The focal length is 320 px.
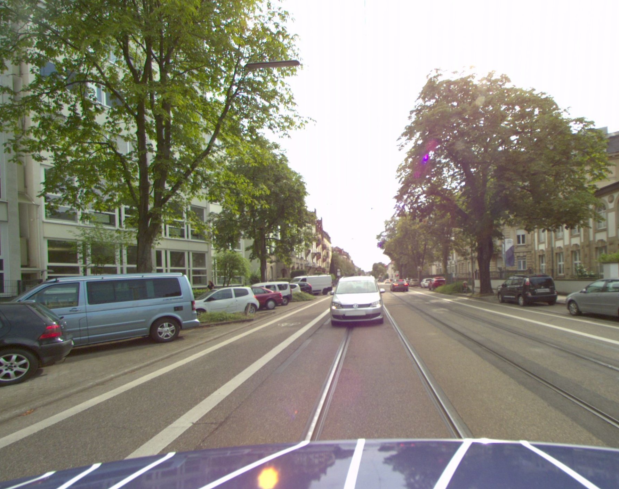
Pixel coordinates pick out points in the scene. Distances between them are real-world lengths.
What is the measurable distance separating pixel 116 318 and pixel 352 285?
275 inches

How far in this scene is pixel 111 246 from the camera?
19010 millimetres

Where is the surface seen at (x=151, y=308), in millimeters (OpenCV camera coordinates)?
(-4151, 1790, 9276)

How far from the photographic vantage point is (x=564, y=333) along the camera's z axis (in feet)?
24.5

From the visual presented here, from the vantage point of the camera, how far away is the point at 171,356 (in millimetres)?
7982

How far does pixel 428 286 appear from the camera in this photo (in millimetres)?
44584

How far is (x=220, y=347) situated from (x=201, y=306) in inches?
244

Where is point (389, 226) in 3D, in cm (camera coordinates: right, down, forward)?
(1819, -404, 6875)

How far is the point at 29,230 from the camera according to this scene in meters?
19.1

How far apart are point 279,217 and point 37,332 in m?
21.8

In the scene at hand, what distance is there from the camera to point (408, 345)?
7247mm

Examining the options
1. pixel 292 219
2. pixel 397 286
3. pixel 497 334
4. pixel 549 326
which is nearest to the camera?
pixel 497 334

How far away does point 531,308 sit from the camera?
45.5 ft

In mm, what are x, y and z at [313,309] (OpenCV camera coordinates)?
(410, 3842, 18400)

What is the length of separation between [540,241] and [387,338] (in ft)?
107

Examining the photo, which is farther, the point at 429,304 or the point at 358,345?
the point at 429,304

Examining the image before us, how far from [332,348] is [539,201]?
16464mm

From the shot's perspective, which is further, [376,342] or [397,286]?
[397,286]

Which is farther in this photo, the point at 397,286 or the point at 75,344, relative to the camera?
the point at 397,286

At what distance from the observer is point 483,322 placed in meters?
10.1

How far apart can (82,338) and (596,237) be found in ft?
106

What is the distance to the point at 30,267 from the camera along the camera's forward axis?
18991 millimetres

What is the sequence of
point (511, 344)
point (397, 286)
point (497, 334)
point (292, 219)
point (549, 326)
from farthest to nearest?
point (397, 286) → point (292, 219) → point (549, 326) → point (497, 334) → point (511, 344)
